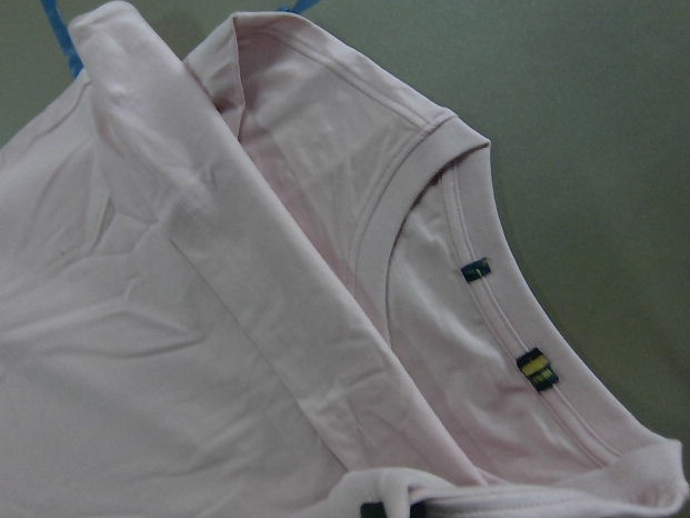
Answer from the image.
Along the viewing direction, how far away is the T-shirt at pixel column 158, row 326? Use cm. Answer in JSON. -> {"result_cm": 28.1}
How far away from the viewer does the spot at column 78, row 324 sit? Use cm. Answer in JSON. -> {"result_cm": 29.9}
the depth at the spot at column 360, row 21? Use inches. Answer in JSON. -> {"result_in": 10.3}
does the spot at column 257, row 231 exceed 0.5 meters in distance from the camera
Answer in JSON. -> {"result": false}
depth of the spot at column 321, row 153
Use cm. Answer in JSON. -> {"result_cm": 26.4}
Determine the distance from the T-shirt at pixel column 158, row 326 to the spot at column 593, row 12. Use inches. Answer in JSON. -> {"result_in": 10.5}
